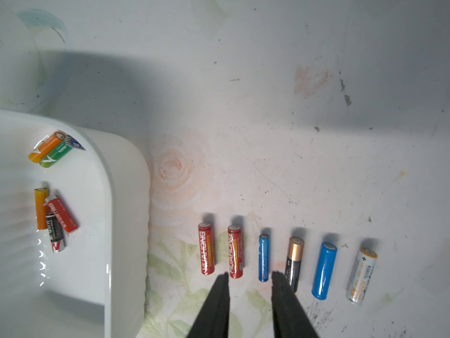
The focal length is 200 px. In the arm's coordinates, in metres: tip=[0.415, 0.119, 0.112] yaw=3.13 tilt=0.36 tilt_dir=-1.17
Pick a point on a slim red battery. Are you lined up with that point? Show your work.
Slim red battery: at (234, 229)
Spot straight below the gripper: (259, 208)
Offset right in the image ≈ -0.024 m
Offset up in the image ≈ -0.016 m
Image right, in the arm's axes = (cos(yaw), sin(yaw)) = (cos(3.13), sin(3.13)) = (-1.000, 0.012)
Image up, in the arm's axes = (-sin(yaw), cos(yaw)) = (-0.012, -1.000)
Move = offset right × image right + offset up × image up = -0.024 × (-1.000, 0.012) + (-0.016) × (-0.012, -1.000) = (0.024, 0.016) m
Goal = tip + move = (0.415, 0.119) + (0.024, 0.016) = (0.439, 0.135) m
Distance to move = √(0.024² + 0.016²) = 0.029 m
Lined up (within 0.02 m)? 0.029 ≥ 0.02, so no
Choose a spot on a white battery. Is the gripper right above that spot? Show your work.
White battery: at (365, 259)
Spot straight below the gripper: (259, 208)
Offset right in the image ≈ 0.095 m
Offset up in the image ≈ -0.035 m
Image right, in the arm's axes = (cos(yaw), sin(yaw)) = (cos(3.13), sin(3.13)) = (-1.000, 0.012)
Image up, in the arm's axes = (-sin(yaw), cos(yaw)) = (-0.012, -1.000)
Move = offset right × image right + offset up × image up = 0.095 × (-1.000, 0.012) + (-0.035) × (-0.012, -1.000) = (-0.095, 0.036) m
Goal = tip + move = (0.415, 0.119) + (-0.095, 0.036) = (0.320, 0.155) m
Distance to move = √((-0.095)² + 0.036²) = 0.102 m
Lined up (within 0.02 m)? 0.102 ≥ 0.02, so no
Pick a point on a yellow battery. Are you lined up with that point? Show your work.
Yellow battery: at (40, 193)
Spot straight below the gripper: (259, 208)
Offset right in the image ≈ -0.238 m
Offset up in the image ≈ 0.008 m
Image right, in the arm's axes = (cos(yaw), sin(yaw)) = (cos(3.13), sin(3.13)) = (-1.000, 0.012)
Image up, in the arm's axes = (-sin(yaw), cos(yaw)) = (-0.012, -1.000)
Move = offset right × image right + offset up × image up = -0.238 × (-1.000, 0.012) + 0.008 × (-0.012, -1.000) = (0.238, -0.011) m
Goal = tip + move = (0.415, 0.119) + (0.238, -0.011) = (0.653, 0.108) m
Distance to move = √(0.238² + (-0.011)²) = 0.238 m
Lined up (within 0.02 m)? 0.238 ≥ 0.02, so no
